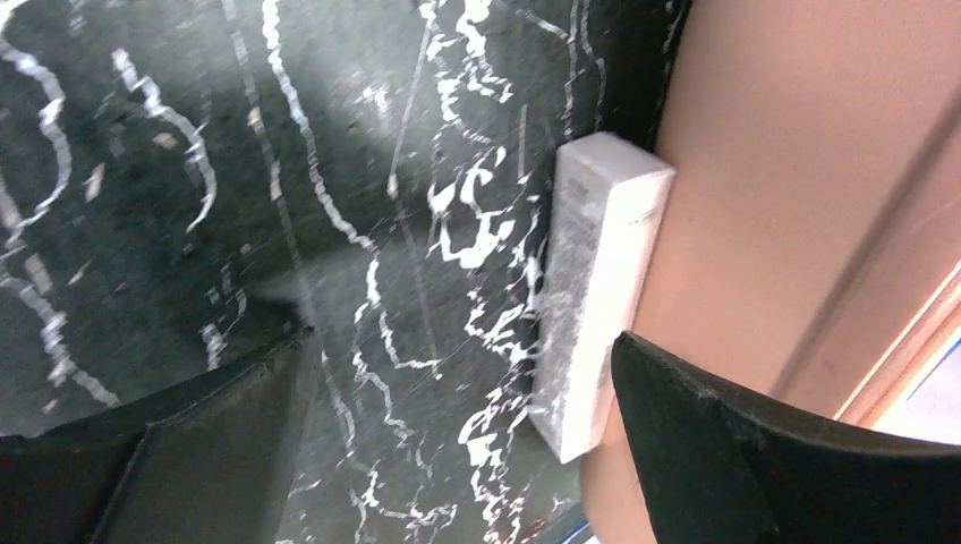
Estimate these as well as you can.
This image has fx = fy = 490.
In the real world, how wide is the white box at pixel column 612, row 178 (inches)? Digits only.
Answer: 1.5
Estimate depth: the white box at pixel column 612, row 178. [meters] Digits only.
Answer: 0.156
